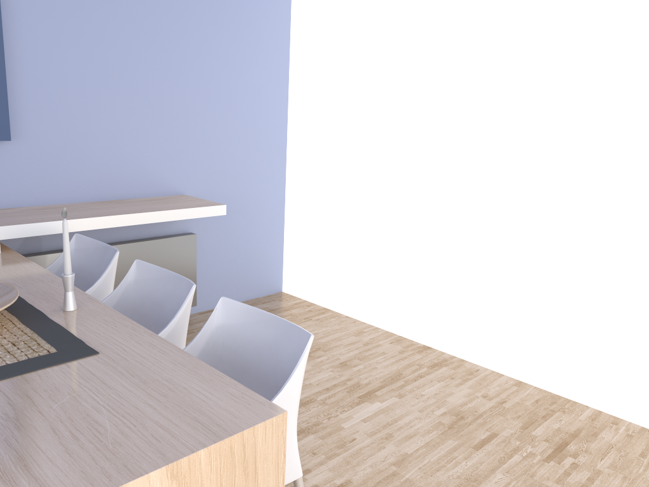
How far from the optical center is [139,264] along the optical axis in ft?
7.44

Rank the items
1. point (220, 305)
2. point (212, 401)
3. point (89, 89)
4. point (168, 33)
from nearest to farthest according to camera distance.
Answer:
1. point (212, 401)
2. point (220, 305)
3. point (89, 89)
4. point (168, 33)

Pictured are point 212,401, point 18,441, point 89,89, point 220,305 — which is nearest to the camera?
point 18,441

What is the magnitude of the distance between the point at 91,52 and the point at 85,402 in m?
2.40

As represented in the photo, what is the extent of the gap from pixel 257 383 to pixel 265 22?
289cm

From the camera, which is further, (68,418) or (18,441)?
(68,418)

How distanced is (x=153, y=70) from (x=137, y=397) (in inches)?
100

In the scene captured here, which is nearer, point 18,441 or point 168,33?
point 18,441

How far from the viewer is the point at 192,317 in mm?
3857

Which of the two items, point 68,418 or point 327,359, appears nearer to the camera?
point 68,418

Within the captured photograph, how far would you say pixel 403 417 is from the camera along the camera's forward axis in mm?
2697

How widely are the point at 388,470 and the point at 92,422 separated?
1.41 meters

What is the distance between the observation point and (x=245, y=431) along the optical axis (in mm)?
1230

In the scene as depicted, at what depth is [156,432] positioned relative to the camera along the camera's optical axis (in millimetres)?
1202

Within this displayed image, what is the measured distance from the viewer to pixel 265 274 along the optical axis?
4345mm

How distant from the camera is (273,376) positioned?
175 cm

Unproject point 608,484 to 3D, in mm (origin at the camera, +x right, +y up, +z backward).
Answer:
(1146, -970, -2267)

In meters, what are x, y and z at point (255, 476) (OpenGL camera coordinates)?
(-0.16, -0.53, -1.28)

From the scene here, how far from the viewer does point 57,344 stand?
161 centimetres

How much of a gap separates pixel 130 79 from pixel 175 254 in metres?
1.10

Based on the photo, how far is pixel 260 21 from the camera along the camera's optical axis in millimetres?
3864

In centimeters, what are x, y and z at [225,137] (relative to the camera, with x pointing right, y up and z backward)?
(-67, 73, -384)

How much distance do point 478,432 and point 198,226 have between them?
2.22 metres
